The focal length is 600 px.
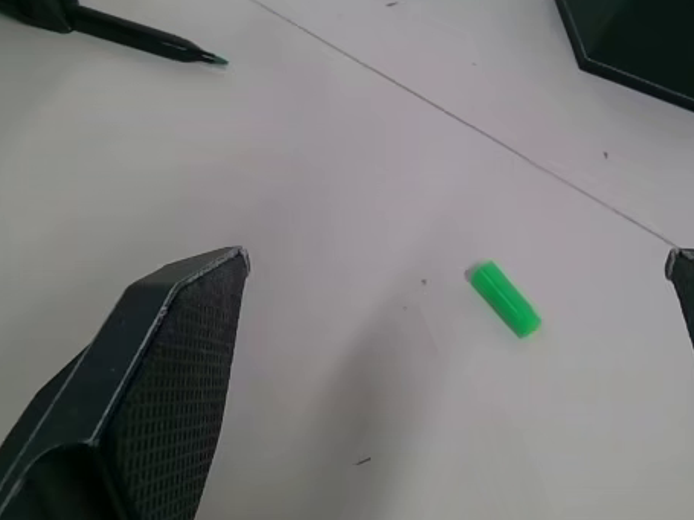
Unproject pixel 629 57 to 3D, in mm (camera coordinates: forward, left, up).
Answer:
(429, -208, 149)

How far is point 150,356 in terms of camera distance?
0.065 meters

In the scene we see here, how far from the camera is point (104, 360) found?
0.065 metres

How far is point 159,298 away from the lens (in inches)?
2.86

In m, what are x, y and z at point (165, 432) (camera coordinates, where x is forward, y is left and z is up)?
(0.069, 0.020, -0.019)

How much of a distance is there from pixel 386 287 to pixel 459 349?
36 mm

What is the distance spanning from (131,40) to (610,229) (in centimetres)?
25.4

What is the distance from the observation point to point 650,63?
1.421 ft

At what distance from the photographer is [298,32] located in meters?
0.330

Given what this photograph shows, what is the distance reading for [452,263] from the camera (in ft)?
0.830

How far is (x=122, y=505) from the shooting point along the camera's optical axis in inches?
2.41

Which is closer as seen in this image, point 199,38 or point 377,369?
point 377,369

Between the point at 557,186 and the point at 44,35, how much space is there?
261mm

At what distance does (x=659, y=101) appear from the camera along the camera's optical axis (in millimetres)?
459

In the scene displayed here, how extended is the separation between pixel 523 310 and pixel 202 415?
0.175 metres

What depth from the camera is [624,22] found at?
1.336 feet

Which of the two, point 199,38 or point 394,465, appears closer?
point 394,465

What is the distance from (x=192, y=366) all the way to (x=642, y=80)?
18.40 inches

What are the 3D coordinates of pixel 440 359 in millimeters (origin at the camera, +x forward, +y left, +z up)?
(220, -34, -36)

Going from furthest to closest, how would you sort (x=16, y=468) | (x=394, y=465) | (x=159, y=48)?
1. (x=159, y=48)
2. (x=394, y=465)
3. (x=16, y=468)

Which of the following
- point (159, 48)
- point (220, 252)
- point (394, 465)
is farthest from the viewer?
point (159, 48)

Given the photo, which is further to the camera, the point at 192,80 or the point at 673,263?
the point at 192,80

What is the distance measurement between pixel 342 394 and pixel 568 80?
1.074 ft
